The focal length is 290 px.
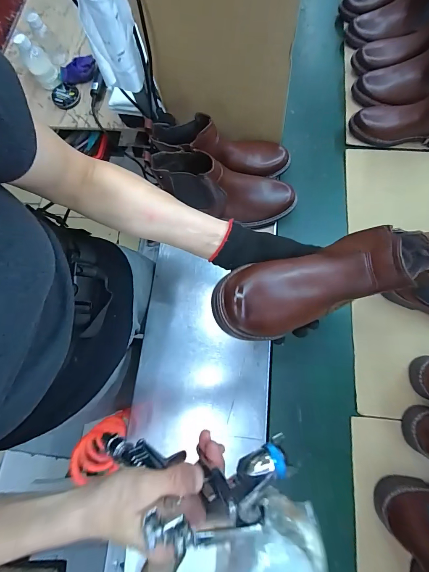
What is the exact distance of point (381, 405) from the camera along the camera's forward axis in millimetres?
528

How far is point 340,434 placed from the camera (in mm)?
528

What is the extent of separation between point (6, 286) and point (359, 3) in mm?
998

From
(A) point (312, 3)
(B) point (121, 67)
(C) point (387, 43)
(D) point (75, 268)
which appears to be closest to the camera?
(D) point (75, 268)

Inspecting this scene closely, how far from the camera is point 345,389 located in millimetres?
542

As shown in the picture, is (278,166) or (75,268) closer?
(75,268)

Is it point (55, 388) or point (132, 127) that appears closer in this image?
point (55, 388)

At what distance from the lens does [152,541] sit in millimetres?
254

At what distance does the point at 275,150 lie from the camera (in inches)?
21.17

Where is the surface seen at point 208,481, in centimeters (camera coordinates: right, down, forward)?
(-0.3, 17.0, 29.9)

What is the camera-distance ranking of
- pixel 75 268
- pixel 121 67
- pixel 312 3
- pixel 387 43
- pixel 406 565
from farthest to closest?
pixel 312 3
pixel 387 43
pixel 406 565
pixel 121 67
pixel 75 268

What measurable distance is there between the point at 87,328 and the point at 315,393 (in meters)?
0.40

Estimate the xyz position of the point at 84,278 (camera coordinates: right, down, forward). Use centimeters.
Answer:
(-16.0, -1.7, 37.3)

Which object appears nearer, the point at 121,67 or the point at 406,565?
the point at 121,67

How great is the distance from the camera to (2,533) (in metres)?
0.29

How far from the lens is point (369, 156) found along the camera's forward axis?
1.997 feet

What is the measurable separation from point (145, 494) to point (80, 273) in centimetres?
23.4

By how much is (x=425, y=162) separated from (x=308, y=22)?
1.665 ft

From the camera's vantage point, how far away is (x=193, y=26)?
38.9cm

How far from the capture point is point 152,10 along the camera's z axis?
0.38 m

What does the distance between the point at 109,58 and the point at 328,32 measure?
0.64 meters

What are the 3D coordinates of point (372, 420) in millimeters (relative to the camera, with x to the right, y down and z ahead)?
(270, 214, 523)

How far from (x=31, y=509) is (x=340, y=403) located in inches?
17.67
